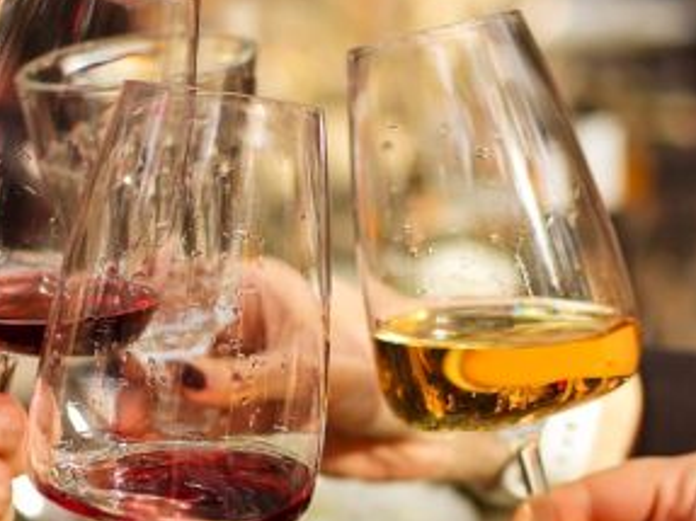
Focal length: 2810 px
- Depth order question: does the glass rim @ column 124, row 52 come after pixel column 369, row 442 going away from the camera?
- no
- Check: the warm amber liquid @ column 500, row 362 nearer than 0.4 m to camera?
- no
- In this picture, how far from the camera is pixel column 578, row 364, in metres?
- 0.867 m
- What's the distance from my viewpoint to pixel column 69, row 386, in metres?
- 0.770 m
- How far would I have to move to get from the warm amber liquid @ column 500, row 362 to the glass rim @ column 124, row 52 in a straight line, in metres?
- 0.156 m
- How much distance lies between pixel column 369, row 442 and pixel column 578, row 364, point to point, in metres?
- 0.195 m
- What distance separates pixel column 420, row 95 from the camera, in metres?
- 0.874 m
